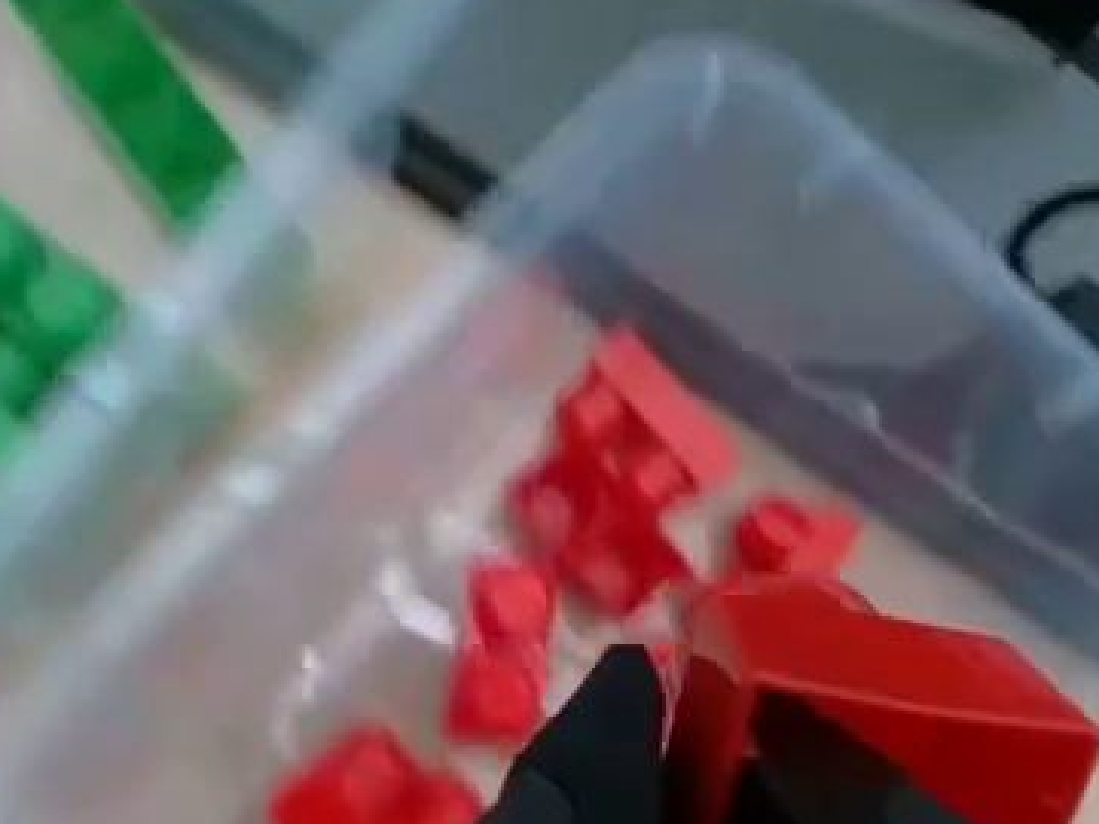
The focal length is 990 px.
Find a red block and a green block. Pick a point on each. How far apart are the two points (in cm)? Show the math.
Red block: pixel (795, 538), depth ≈ 35.4 cm
Green block: pixel (151, 114), depth ≈ 32.0 cm
Offset in the image plane ≈ 25.7 cm
Depth offset = 35.4 - 32.0 = 3.4 cm
Total distance = √(offset in the image plane² + depth offset²) = √(25.7² + 3.4²) = 25.9 cm
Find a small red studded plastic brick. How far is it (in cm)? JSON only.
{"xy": [334, 810], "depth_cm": 30.5}
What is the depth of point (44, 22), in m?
0.319
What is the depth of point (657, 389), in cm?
34.9
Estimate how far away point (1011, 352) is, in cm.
25.8
